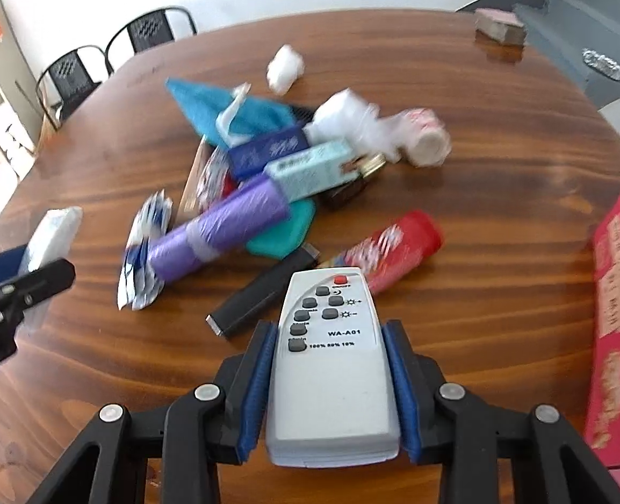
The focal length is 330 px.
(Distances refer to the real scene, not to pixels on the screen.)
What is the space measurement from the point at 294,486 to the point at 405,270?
0.15 m

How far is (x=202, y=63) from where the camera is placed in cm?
52.2

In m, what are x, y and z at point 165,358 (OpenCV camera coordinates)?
(-0.101, 0.074, 0.206)

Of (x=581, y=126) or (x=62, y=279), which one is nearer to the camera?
(x=62, y=279)

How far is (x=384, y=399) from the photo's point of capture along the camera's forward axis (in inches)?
3.17

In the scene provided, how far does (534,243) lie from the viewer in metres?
0.21

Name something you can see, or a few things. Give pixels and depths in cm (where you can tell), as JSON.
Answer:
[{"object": "white remote control", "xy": [332, 362], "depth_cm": 9.6}, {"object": "small brown block", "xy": [498, 25], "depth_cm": 42.2}, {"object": "teal cloth", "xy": [267, 114], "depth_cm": 26.5}, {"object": "open red box", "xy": [619, 308]}, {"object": "purple bag roll", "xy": [222, 232], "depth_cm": 21.3}, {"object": "packet", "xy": [50, 237], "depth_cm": 14.5}]

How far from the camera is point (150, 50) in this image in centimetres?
69.5

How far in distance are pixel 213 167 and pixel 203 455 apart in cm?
25.4

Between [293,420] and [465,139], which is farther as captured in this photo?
[465,139]

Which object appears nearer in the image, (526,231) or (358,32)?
(526,231)

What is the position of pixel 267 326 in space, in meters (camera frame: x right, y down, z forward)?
(-0.015, 0.026, 0.113)

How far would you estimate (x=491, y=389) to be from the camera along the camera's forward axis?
0.16 m

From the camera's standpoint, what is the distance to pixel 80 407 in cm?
18.9

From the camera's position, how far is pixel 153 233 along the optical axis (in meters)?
0.24

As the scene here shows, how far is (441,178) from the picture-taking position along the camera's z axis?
0.26 metres

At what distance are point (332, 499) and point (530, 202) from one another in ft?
0.87

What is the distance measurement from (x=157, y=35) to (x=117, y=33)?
25.9cm
